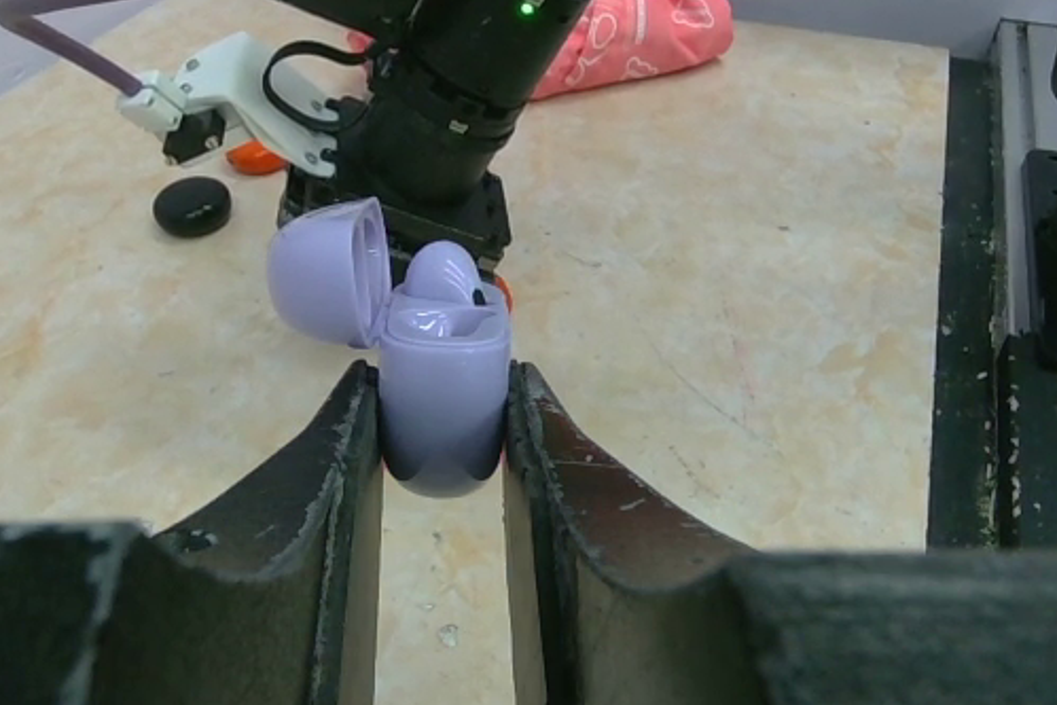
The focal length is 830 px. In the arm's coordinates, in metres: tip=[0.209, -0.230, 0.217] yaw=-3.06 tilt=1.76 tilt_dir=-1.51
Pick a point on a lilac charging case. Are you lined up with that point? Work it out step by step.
Lilac charging case: pixel (439, 329)
Going straight down, the gripper lands at: (448, 384)
Error right in the image: about 0.001 m
Error up in the image: about -0.011 m (measured parallel to the ground, though from here the point appears above the landing spot)
Image right, in the arm's axes = (cos(yaw), sin(yaw)) = (cos(-3.06), sin(-3.06)) = (-0.997, -0.082)
Image up, in the arm's axes = (-sin(yaw), cos(yaw)) = (0.082, -0.997)
Move = error right * image right + error up * image up = 0.001 * (-0.997, -0.082) + (-0.011) * (0.082, -0.997) = (-0.002, 0.011) m
Target = tip + move = (0.209, -0.230) + (-0.002, 0.011) = (0.207, -0.219) m
Distance to move = sqrt((-0.002)^2 + 0.011^2) = 0.011 m
Lined up (within 0.02 m)? 0.011 < 0.02, so yes
